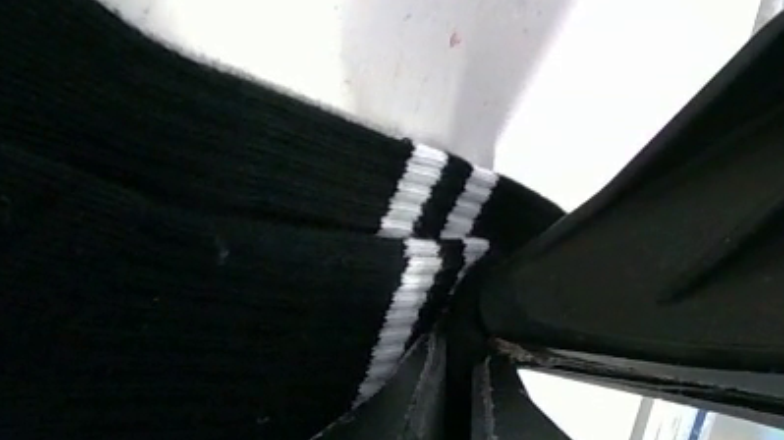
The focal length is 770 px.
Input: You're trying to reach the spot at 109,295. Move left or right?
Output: left
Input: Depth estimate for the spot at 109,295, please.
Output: 3.5 inches
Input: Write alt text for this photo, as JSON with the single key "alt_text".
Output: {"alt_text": "Close-up of dark ribbed fabric with pale stripes beside black gripper fingers, with a bright white surface behind."}
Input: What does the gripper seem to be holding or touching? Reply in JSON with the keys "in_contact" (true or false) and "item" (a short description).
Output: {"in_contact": true, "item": "black ribbed knit fabric with white stripes"}
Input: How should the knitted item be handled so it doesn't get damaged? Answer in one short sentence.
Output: Grip it gently by a fold and avoid snagging or stretching the ribbed knit.
